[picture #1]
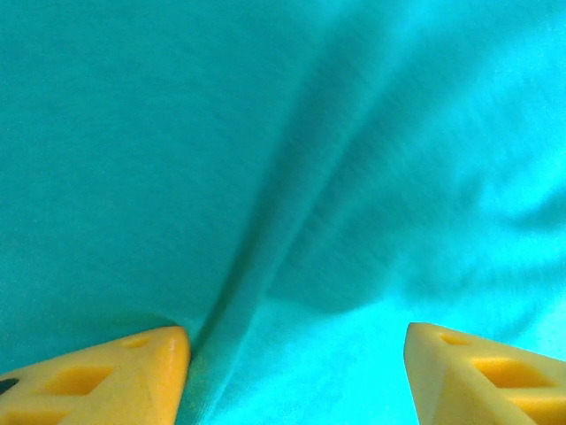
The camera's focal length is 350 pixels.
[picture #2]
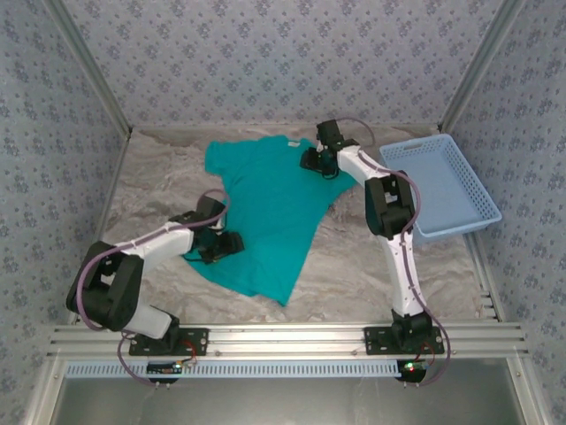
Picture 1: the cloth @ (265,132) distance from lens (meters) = 0.080
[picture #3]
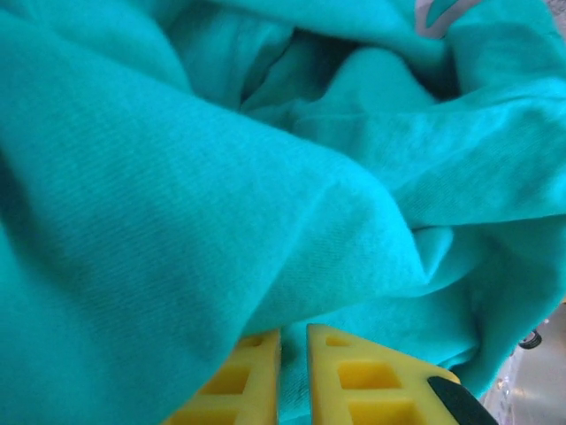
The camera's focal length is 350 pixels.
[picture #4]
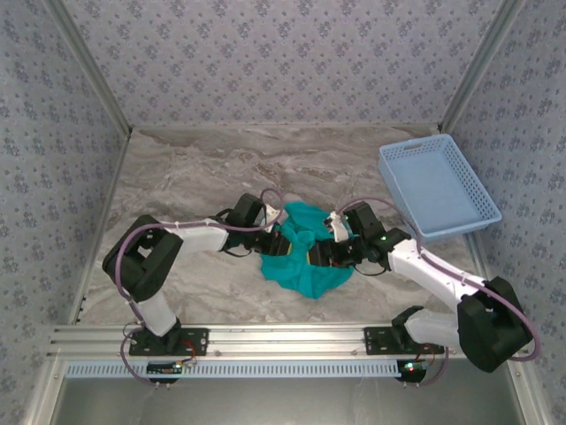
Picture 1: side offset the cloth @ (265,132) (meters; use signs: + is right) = -0.006
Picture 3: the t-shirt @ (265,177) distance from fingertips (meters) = 0.053
